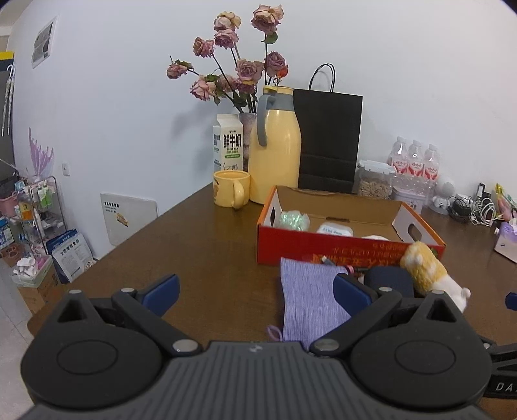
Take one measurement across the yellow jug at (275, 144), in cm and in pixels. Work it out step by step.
Physical span ≈ 13.3 cm
Edges: (249, 143), (300, 146)
Span in pixels = √((300 - 249)² + (146 - 143)²) = 51 px
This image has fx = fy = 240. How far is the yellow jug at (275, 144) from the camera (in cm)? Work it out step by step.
Depth = focal length · physical span / span in pixels = 240 · 13.3 / 51 = 62.6 cm
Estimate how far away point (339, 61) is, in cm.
65.1
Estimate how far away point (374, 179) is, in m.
0.65
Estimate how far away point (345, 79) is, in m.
0.67
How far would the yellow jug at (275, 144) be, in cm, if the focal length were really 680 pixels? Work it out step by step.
Depth = focal length · physical span / span in pixels = 680 · 13.3 / 51 = 177.3 cm
